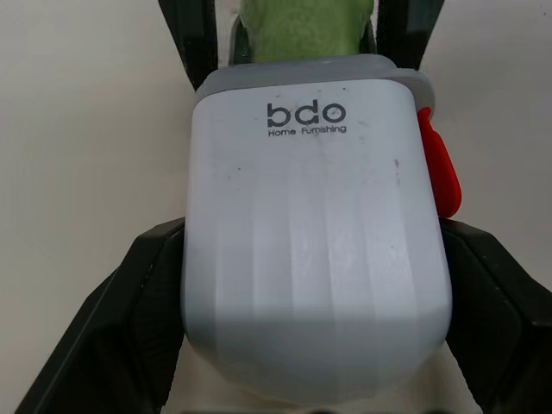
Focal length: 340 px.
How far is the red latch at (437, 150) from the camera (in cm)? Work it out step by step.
Physical size ≈ 3.0 cm
Opposite edges: (429, 108), (452, 216)
Size in pixels = √((452 − 429)² + (216 − 108)²) = 110 px
Distance from the camera = focal length × physical size ÷ size in pixels = 340 × 3.0 ÷ 110 = 9.3 cm
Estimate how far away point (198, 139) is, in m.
0.085
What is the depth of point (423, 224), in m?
0.070
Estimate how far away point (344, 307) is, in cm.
6.4
